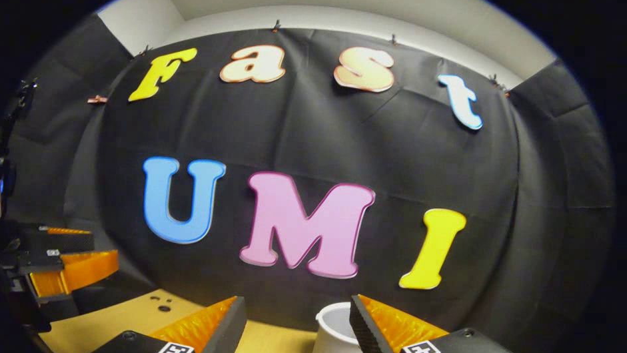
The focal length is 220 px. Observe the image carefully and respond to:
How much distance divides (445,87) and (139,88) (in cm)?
125.0

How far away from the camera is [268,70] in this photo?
62.3 centimetres

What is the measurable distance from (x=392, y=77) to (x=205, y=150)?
2.158 feet

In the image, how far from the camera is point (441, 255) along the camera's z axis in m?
0.550

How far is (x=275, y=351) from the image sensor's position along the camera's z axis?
0.407 metres

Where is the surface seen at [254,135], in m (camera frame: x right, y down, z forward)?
(-0.167, -0.140, 0.596)

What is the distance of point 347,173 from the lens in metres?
0.576

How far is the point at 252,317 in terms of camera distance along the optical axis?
565 millimetres

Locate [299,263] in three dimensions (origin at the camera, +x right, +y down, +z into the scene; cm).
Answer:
(-3.8, 28.1, 56.7)

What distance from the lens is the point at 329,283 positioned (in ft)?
1.845

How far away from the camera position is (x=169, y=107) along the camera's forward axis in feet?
2.032

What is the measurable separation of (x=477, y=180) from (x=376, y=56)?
58.4 cm

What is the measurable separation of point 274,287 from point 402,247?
16.48 inches

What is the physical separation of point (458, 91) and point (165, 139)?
106.1 cm

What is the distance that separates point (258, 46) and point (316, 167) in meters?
0.570

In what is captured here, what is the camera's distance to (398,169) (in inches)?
22.70

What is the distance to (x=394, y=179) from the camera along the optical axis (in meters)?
0.575

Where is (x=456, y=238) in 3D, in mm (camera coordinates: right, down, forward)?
(469, 204, 553)
